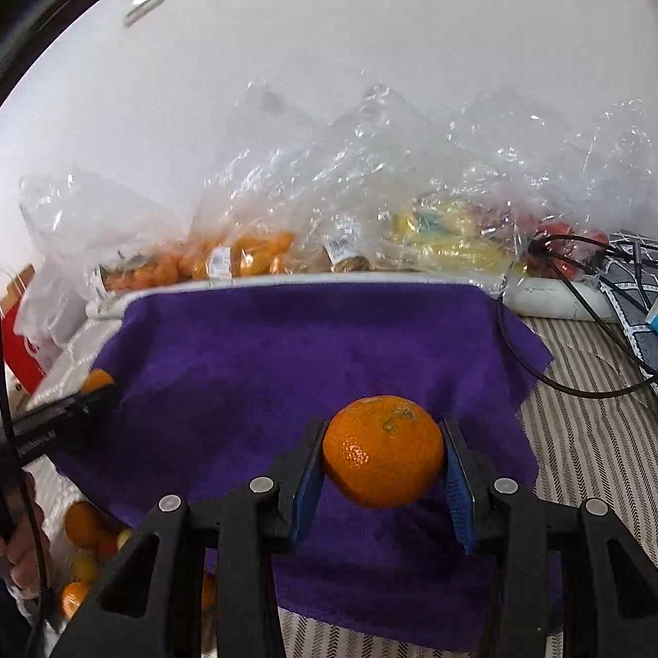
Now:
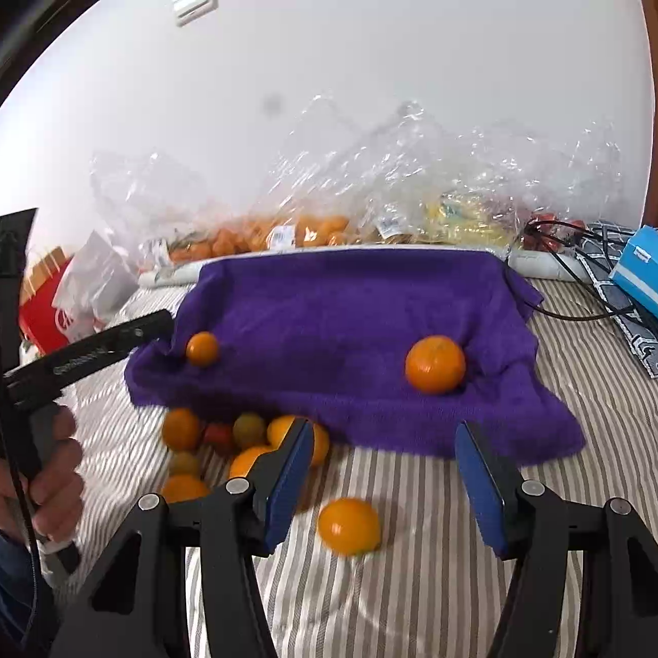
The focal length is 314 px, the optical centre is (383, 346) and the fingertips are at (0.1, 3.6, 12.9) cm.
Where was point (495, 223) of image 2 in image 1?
[484, 241]
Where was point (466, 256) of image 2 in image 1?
[440, 292]
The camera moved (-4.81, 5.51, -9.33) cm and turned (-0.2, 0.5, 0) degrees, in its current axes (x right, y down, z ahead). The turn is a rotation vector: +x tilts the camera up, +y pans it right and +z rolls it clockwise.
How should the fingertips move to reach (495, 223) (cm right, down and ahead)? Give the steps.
Match in image 1: (484, 241)
Lens distortion: too large to triangulate
Estimated depth ≈ 30.0 cm
Right of the camera ≈ 11.8 cm
Down from the camera ≈ -13.1 cm
From the fingertips = (right, down, depth) - fingertips = (11.8, -13.1, 30.0) - (0.1, 3.6, 12.9) = (11.7, -16.7, 17.1) cm
Between the fingers? no
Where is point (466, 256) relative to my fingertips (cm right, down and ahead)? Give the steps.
Match in image 1: (440, 292)
Lens distortion: too large to triangulate
Estimated depth ≈ 31.5 cm
Right of the camera ≈ 8.7 cm
Down from the camera ≈ -9.5 cm
From the fingertips = (right, down, depth) - fingertips = (8.7, -9.5, 31.5) - (0.1, 3.6, 12.9) = (8.6, -13.1, 18.6) cm
Between the fingers? no
